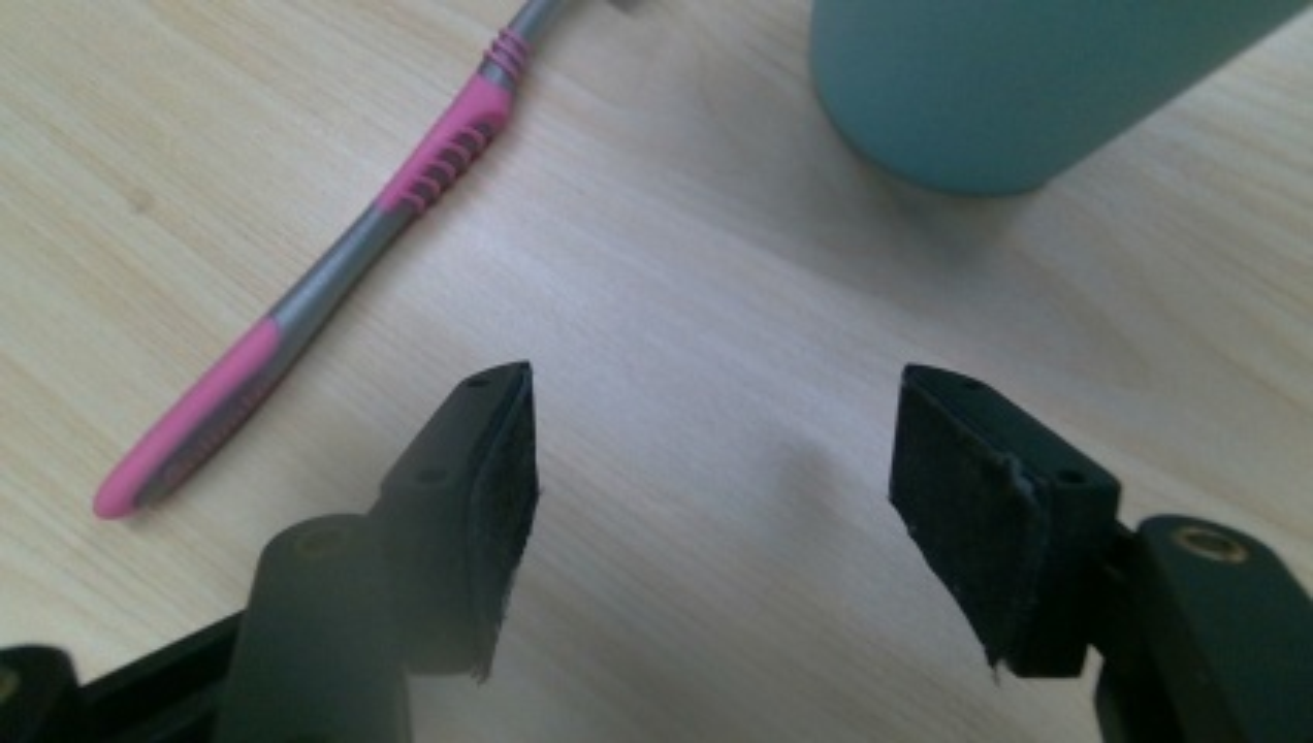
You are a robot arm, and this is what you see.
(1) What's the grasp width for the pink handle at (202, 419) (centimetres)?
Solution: My estimate is 1 centimetre.
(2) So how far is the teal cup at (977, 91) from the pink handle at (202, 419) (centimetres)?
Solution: It comes to 16 centimetres.
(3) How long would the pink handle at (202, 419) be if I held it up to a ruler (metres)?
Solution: Roughly 0.05 metres at its longest.
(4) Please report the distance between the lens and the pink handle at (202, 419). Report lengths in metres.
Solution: I'd say 0.13 metres.
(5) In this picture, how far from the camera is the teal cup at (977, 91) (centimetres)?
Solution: 11 centimetres.
